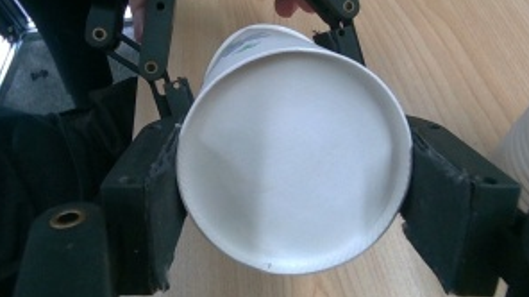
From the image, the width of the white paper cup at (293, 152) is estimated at 2 inches.
